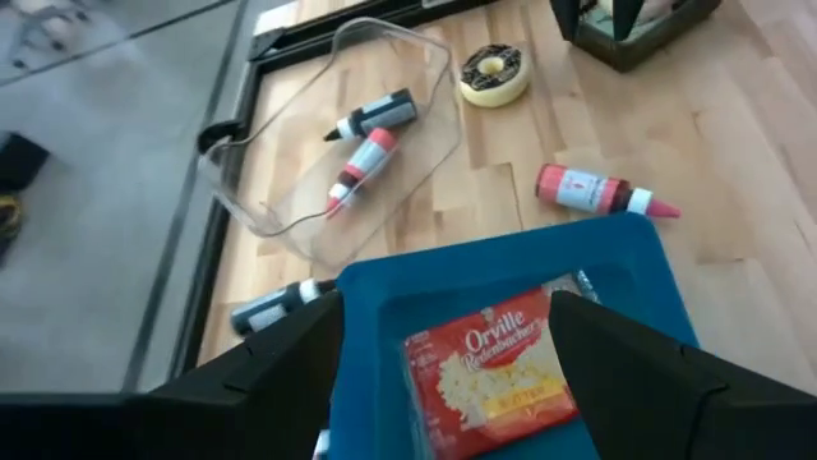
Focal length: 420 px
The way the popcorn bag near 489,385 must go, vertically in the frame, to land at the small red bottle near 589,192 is up.
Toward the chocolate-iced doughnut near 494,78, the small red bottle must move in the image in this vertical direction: up.
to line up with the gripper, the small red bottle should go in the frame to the left.
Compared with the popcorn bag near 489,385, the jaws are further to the left in the image.
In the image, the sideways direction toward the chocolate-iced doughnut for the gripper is right.
